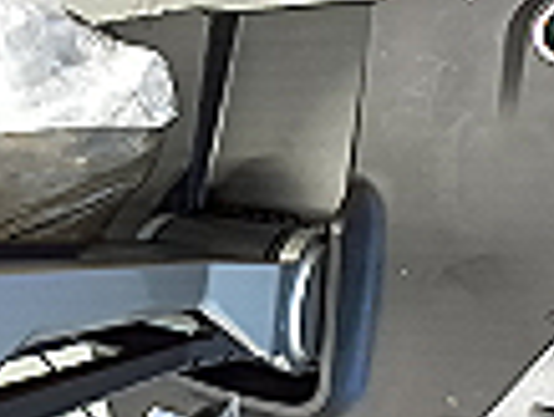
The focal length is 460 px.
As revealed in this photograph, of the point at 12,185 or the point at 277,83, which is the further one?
the point at 277,83

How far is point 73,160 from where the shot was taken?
374mm

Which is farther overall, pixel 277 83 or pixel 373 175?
pixel 277 83

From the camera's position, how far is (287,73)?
0.519 meters

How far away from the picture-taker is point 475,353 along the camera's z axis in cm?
36.1

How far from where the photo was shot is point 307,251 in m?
0.354

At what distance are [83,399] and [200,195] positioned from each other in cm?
31.0

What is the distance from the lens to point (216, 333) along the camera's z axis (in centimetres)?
31.1

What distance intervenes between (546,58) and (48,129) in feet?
1.273

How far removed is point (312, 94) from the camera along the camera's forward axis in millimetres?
497

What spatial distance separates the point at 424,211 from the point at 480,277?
72 millimetres

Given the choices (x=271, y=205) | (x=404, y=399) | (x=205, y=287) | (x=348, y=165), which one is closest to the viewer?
(x=205, y=287)

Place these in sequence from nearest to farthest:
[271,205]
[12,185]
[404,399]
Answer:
[12,185], [404,399], [271,205]

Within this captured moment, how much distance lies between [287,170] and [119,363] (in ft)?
0.930

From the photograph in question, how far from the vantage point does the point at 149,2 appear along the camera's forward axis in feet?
2.952

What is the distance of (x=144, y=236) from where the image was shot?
0.402 m

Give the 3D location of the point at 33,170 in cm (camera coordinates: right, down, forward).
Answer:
(-17.6, -2.8, 35.1)

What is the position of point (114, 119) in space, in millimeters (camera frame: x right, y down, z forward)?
(-134, -74, 397)

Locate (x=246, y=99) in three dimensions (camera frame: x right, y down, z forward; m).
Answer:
(-0.034, -0.126, 0.534)

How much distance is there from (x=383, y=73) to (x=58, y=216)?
308mm

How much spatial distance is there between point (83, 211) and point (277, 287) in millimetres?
204

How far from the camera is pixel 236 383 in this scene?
45.0cm

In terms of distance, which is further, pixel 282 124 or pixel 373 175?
pixel 282 124
